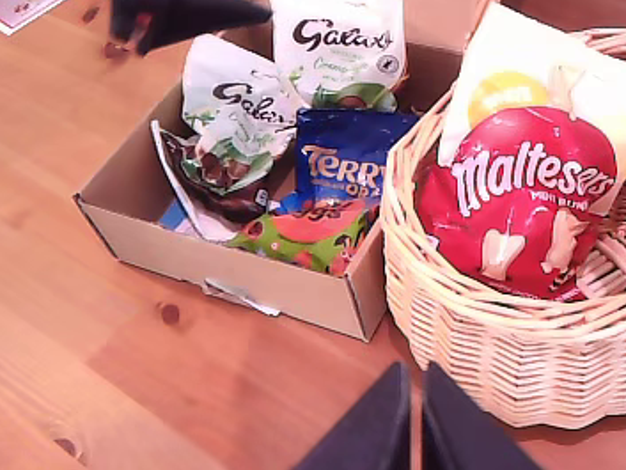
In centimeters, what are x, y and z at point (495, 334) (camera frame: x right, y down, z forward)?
(8.2, 4.5, 35.6)

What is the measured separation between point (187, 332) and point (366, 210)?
0.457ft

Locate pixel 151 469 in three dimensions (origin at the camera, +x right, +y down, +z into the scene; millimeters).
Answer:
(-90, 133, 473)

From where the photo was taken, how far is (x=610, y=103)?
0.403 m

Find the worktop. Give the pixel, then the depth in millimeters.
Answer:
[36,321], 562 millimeters

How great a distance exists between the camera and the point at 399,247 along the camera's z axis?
1.266 feet

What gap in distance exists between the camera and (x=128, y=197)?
575mm

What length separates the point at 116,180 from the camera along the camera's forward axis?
562 millimetres

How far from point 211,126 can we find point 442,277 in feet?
0.838

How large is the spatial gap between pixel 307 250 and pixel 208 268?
65 mm

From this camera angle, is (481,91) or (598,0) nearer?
(481,91)

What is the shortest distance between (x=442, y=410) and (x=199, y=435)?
1.279 ft

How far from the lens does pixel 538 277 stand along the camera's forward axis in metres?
0.423

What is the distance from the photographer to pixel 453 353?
39.5 centimetres

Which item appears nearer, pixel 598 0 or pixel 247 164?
pixel 247 164

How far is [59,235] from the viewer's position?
609 millimetres

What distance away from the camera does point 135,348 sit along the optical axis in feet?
1.737

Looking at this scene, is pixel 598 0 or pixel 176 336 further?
pixel 598 0
